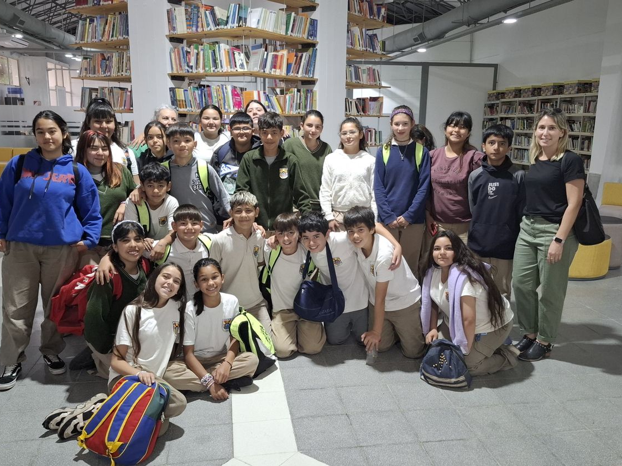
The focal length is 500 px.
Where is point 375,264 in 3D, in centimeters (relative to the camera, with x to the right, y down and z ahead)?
(37, 18, 289)

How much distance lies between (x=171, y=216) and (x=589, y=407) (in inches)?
97.4

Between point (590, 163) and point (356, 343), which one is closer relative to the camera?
point (356, 343)

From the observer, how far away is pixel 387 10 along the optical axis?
14647 millimetres

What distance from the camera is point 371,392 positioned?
2.62 m

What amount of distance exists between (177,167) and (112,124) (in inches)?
23.7

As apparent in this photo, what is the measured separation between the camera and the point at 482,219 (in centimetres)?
306

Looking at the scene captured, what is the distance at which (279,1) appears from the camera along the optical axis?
5573mm

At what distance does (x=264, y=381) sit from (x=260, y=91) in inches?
149

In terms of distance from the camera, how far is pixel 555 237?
9.10 ft

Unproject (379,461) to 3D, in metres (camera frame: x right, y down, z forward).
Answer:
(0.28, 0.94, 2.05)

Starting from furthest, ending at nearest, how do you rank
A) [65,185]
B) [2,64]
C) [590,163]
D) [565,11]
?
[2,64] → [565,11] → [590,163] → [65,185]

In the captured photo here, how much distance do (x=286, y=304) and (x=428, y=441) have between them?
1235 millimetres

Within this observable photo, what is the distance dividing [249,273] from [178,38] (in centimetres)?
367

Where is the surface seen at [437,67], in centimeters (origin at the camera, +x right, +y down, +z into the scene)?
(318, -418, 1257)

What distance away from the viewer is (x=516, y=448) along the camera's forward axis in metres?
2.14

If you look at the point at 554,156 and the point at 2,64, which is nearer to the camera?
the point at 554,156

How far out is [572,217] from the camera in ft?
8.98

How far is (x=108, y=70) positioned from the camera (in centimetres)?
632

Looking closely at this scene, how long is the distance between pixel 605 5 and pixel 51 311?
10875 mm

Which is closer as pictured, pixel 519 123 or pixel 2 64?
pixel 519 123

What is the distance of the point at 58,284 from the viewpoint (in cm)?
269

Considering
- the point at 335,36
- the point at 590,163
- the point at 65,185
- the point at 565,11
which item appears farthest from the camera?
the point at 565,11
